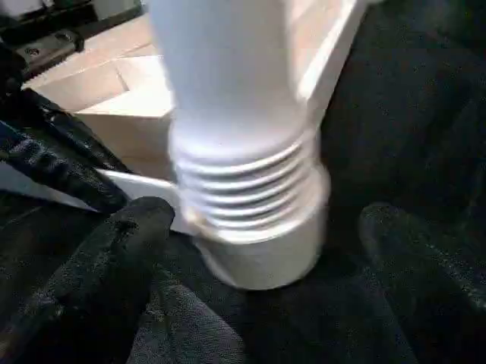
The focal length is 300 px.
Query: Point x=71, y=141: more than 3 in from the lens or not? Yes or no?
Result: yes
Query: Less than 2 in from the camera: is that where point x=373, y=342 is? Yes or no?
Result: no
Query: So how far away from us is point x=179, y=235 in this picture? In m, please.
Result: 0.194 m
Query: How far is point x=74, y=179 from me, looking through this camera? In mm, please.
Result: 182 mm
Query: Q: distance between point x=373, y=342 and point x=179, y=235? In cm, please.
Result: 12.2 cm
